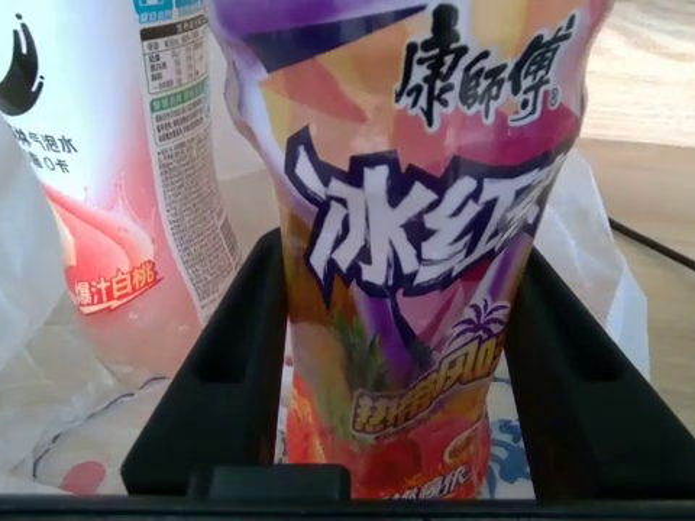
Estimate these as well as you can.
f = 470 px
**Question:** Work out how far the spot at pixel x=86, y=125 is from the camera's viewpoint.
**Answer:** 13.3 cm

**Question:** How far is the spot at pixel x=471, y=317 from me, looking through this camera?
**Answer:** 9.3 cm

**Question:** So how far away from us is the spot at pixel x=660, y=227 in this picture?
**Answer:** 31.1 cm

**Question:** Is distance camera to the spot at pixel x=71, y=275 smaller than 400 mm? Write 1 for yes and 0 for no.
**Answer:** 1

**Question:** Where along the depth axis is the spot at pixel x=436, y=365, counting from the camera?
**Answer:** 10.0 cm

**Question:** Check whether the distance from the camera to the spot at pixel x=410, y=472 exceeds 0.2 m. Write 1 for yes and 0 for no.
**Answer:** 0

